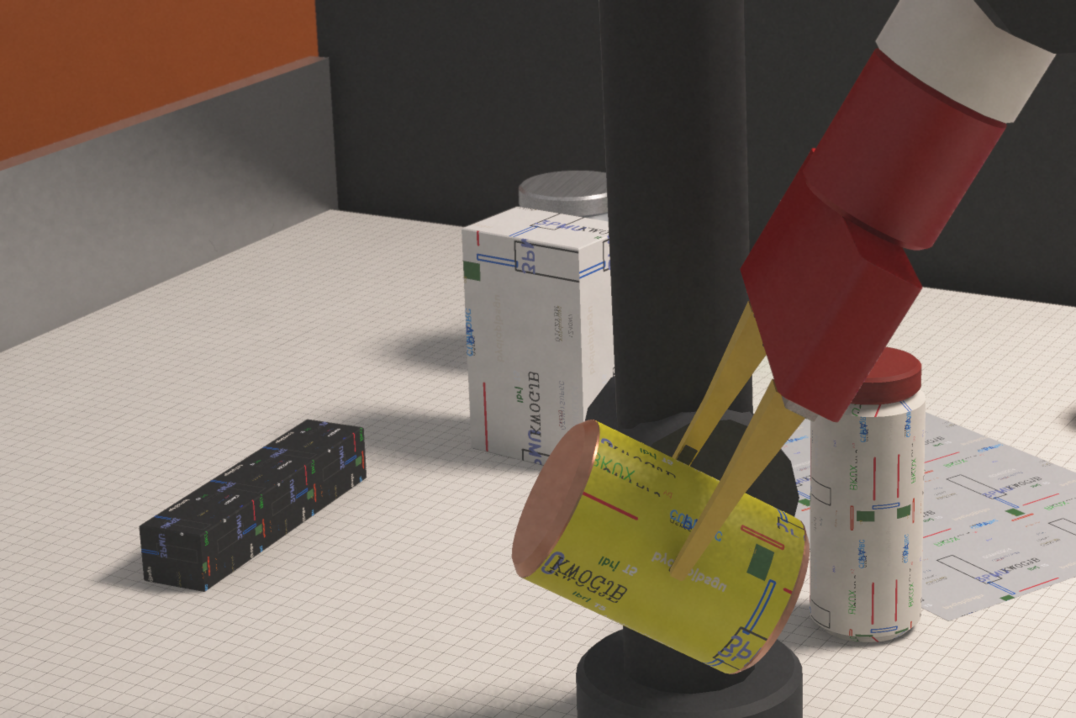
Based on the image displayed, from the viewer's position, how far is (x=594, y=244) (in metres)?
1.50

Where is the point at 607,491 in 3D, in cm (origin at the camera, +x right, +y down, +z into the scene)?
(2.9, 5.5, 99.8)

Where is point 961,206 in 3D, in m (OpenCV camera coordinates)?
(0.330, -0.119, 1.879)

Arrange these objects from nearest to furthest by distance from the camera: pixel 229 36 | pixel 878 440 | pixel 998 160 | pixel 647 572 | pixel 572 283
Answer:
pixel 647 572 < pixel 878 440 < pixel 572 283 < pixel 998 160 < pixel 229 36

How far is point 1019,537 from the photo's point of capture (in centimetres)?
142.4

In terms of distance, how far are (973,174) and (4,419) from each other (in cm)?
90.2

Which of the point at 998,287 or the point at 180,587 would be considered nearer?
the point at 180,587

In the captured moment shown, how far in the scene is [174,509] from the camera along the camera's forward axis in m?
1.42

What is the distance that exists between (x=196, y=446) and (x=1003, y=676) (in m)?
0.60

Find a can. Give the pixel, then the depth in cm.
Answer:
[631, 538], 99.9 cm

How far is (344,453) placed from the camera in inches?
59.72

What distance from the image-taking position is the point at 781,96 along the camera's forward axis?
6.329 ft

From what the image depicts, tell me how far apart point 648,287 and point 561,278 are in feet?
1.30

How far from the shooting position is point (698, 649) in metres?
1.03

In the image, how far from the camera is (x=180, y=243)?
198.2 cm

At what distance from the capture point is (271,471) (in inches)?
57.80

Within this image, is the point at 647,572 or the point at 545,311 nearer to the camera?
the point at 647,572

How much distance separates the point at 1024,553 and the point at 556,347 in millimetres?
320
